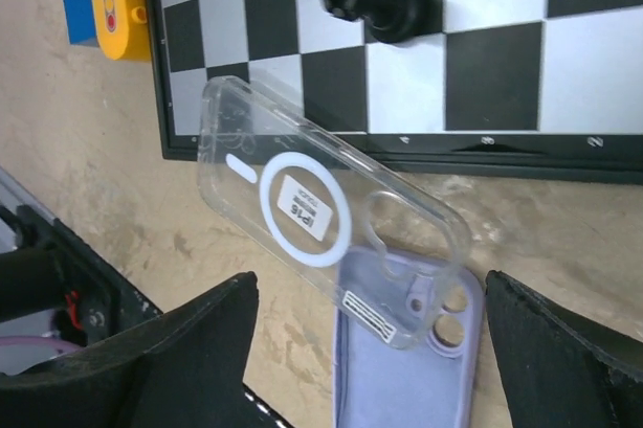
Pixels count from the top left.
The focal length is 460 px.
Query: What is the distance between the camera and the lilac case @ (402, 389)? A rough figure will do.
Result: Approx. 9 inches.
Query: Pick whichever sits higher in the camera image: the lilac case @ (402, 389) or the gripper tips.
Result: The gripper tips.
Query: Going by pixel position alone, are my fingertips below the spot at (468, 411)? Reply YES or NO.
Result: NO.
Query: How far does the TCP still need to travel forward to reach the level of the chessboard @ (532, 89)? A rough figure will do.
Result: Approx. 2 inches.
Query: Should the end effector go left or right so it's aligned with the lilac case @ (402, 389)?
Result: Right.
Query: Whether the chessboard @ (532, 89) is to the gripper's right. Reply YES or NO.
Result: YES.
